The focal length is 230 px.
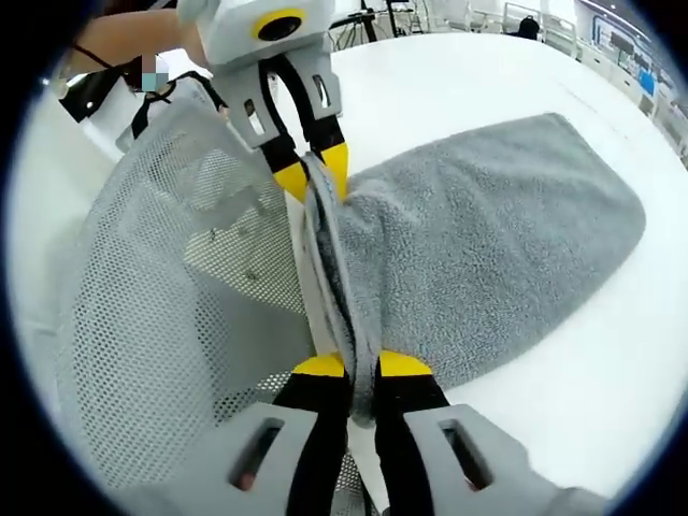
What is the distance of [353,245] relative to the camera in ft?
0.51

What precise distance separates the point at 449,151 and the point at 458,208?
2.52 inches

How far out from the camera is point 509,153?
0.16 meters

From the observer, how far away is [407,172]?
0.18 meters

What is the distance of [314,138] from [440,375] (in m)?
0.18

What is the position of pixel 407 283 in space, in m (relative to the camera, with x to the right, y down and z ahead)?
(0.033, 0.020, 0.140)

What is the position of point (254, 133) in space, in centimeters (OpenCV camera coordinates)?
(-7.0, -8.1, 13.0)

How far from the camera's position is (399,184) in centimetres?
18.0

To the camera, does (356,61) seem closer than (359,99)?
No

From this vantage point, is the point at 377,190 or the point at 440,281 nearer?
the point at 440,281

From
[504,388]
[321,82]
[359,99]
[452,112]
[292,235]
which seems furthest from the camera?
[359,99]

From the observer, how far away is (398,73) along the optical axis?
1.057 feet

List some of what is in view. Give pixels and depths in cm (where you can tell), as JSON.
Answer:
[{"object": "table", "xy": [602, 410]}, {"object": "towel", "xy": [484, 258], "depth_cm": 13.7}]

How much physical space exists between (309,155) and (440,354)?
0.16m

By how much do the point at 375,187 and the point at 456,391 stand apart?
0.16 metres

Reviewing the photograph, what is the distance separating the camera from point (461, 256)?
14.4 cm

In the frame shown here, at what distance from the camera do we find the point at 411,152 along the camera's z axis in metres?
0.19

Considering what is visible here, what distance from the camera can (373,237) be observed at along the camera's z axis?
0.518 ft
